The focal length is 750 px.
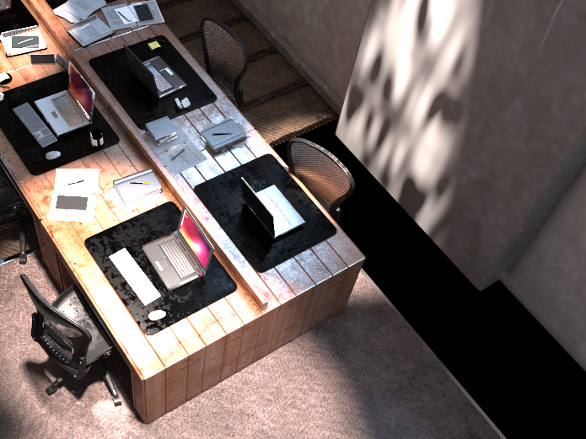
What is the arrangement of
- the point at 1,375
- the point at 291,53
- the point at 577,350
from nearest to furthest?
1. the point at 1,375
2. the point at 577,350
3. the point at 291,53

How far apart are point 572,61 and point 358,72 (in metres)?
2.02

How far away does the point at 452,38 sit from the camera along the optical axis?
5.03 m

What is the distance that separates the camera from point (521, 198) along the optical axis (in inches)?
200

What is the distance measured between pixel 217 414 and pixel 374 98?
273 cm

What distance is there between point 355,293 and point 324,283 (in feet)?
2.85

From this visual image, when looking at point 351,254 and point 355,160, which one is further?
point 355,160

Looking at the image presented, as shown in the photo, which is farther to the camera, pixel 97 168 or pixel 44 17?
pixel 44 17

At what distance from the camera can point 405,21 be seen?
533 cm

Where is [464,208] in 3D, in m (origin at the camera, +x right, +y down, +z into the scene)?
(1.28, -0.08, 5.62)

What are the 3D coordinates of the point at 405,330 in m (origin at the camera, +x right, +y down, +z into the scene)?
(0.86, 0.85, 5.70)

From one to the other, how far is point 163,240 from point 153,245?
8 centimetres

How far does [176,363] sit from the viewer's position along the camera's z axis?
4.50 metres

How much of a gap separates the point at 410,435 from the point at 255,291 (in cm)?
156

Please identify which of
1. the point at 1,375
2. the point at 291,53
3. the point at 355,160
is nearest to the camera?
the point at 1,375

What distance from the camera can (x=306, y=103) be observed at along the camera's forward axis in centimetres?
704

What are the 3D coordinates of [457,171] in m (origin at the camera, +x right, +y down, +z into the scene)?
(1.20, -0.35, 5.52)

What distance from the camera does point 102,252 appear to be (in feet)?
16.0

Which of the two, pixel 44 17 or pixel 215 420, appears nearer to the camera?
pixel 215 420

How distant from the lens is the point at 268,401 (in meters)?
5.20

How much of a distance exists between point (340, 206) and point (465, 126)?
57.7 inches

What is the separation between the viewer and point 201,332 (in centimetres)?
463

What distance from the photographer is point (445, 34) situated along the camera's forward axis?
5.06m
